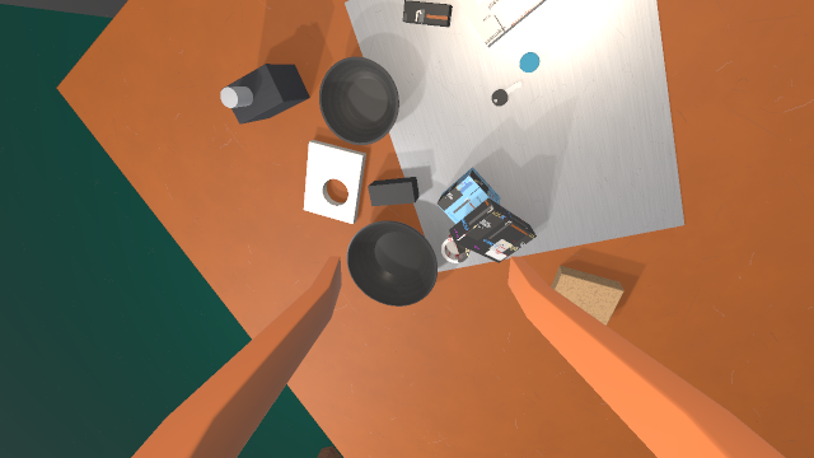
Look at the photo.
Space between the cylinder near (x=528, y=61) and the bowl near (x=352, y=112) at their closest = 134 mm
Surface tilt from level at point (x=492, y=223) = 40°
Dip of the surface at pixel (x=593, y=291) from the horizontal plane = 0°
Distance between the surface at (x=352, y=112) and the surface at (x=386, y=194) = 111 mm
